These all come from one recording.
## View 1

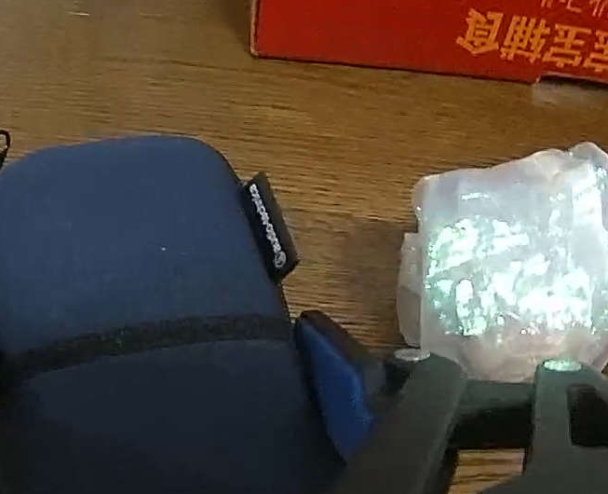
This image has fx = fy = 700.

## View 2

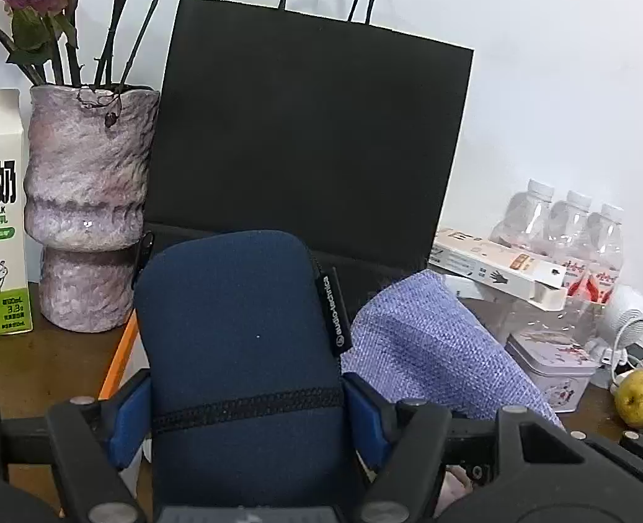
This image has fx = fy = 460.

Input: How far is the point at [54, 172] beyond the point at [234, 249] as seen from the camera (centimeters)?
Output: 19 centimeters.
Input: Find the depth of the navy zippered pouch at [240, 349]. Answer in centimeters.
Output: 14 centimeters.
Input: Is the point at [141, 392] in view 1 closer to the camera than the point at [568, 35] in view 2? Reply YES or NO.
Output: YES.
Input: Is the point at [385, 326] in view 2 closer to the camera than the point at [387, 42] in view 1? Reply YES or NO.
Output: YES.
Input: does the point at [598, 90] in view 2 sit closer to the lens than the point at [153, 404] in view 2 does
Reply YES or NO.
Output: NO.
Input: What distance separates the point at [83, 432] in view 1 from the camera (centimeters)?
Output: 12 centimeters.
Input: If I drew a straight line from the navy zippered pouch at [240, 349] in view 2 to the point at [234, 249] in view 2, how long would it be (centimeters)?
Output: 4 centimeters.
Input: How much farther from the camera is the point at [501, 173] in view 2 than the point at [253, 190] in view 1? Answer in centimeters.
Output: 35 centimeters.
